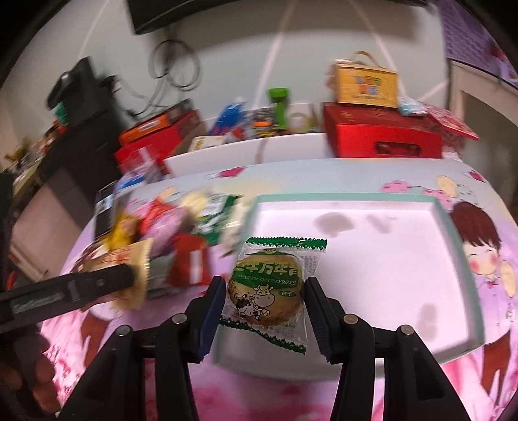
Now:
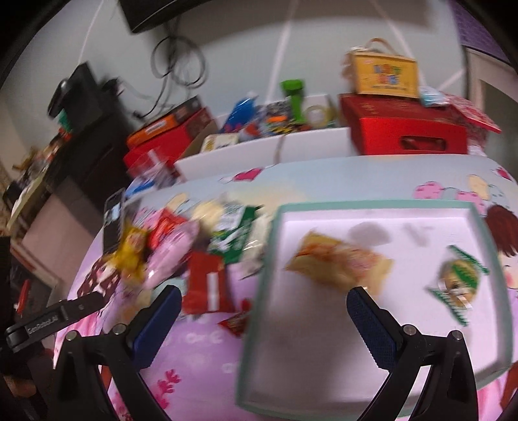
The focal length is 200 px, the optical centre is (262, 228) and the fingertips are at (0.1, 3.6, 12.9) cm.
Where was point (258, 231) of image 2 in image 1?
[236, 215]
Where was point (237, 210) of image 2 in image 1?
[219, 199]
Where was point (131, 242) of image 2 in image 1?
[123, 226]
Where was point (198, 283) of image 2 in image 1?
[182, 260]
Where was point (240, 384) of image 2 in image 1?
[217, 348]
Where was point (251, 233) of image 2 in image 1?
[231, 217]
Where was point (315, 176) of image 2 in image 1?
[291, 174]
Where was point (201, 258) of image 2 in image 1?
[186, 239]
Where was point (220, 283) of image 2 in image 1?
[202, 260]
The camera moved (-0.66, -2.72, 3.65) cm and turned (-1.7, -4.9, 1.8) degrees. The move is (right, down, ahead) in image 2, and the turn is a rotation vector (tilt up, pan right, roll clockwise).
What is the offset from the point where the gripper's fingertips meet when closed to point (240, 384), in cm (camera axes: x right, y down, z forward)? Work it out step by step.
Match in image 1: (217, 348)
Lens distortion: too large to triangulate
Depth by eye ≈ 13.1 cm
Right of the camera ≈ -1.9 cm
Down from the camera ≈ 13.3 cm
From the fingertips = (right, down, depth) − fingertips = (-1.9, 13.3, 13.1) − (0.1, 3.6, 12.9) = (-2.0, 9.7, 0.2) cm
If I closed now, would that point be between the fingertips? no
